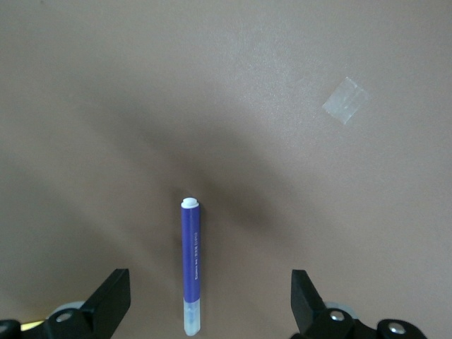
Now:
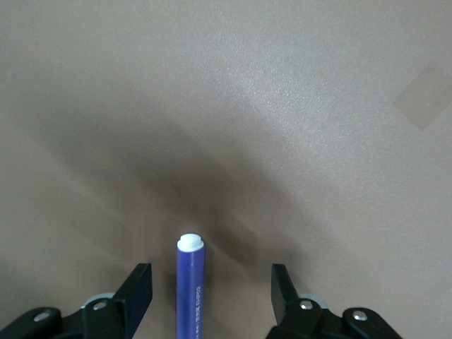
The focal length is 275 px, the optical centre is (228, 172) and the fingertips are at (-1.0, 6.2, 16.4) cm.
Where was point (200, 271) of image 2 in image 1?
[197, 222]
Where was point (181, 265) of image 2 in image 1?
[184, 218]
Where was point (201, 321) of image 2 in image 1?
[199, 258]
